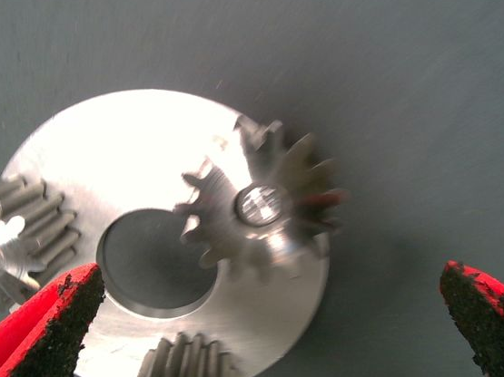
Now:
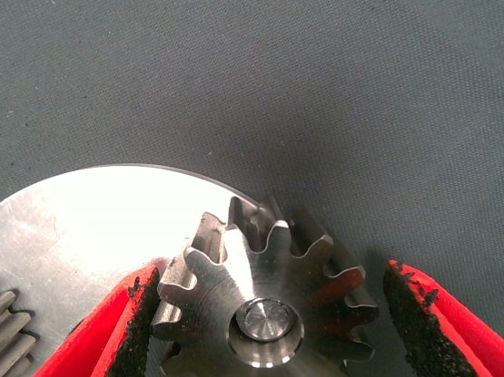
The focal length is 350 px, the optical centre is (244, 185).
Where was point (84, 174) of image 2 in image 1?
[117, 97]
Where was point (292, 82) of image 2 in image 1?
[289, 22]
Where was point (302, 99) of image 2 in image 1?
[297, 37]
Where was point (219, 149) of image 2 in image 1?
[227, 80]
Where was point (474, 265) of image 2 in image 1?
[436, 183]
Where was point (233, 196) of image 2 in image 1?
[238, 117]
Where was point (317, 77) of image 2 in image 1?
[309, 19]
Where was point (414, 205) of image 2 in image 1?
[388, 131]
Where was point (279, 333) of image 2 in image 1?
[270, 219]
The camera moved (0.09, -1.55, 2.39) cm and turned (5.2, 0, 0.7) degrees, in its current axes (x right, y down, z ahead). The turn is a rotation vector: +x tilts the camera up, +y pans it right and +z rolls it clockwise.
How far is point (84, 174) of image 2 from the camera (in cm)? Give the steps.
Match in image 1: (117, 97)
Lens distortion: small
Without the rotation = (117, 97) rotated by (-5.2, 0, -0.7) degrees = (118, 132)
Shift in y = 132 - 174 = -42 px
Pixels from centre = 132 - 185 = -53 px
Depth = (focal length * move down - pixels from centre * move ahead) / shift = (350 * (-1.55) - (-53) * 2.39) / (-42) = (-542.5 - (-126.67)) / (-42) = -415.83 / (-42) = 9.9 cm
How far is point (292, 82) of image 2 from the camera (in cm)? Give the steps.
Match in image 1: (289, 22)
Lens distortion: small
Without the rotation = (289, 22) rotated by (-5.2, 0, -0.7) degrees = (286, 59)
Shift in y = 59 - 82 = -23 px
Pixels from centre = 59 - 185 = -126 px
Depth = (focal length * move down - pixels from centre * move ahead) / shift = (350 * (-1.55) - (-126) * 2.39) / (-23) = (-542.5 - (-301.14)) / (-23) = -241.36 / (-23) = 10.5 cm
